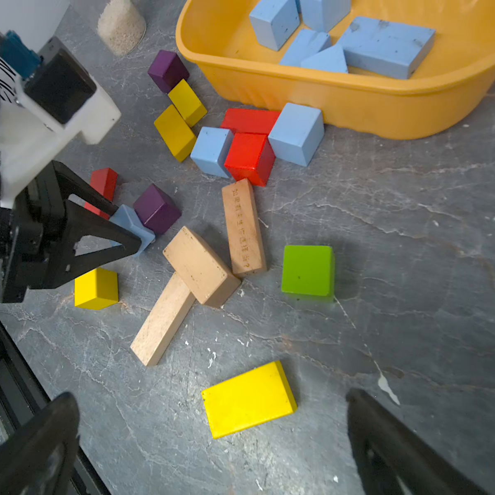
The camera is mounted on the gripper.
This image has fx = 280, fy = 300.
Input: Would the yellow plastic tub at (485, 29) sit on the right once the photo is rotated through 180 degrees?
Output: No.
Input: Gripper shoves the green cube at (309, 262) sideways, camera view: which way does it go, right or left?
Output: Right.
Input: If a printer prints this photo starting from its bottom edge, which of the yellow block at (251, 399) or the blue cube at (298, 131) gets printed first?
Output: The yellow block.
